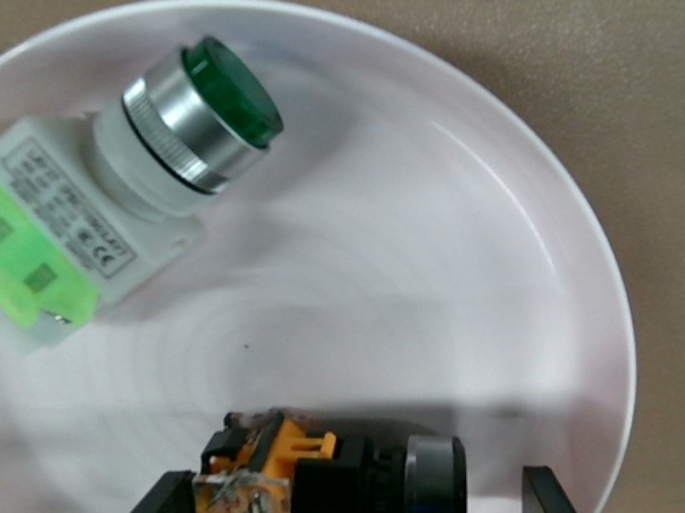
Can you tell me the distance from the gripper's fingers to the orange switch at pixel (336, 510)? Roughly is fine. Around 3 cm
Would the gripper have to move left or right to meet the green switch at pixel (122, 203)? Left
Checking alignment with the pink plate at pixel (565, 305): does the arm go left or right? Right
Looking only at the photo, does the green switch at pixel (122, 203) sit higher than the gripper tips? Yes
